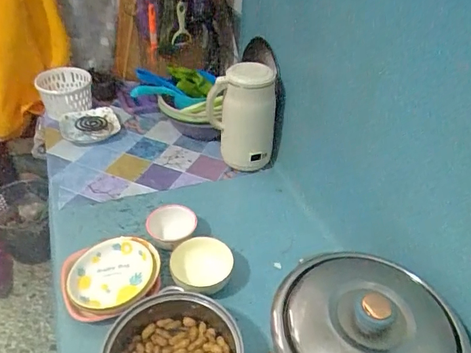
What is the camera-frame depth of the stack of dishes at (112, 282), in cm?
87.4
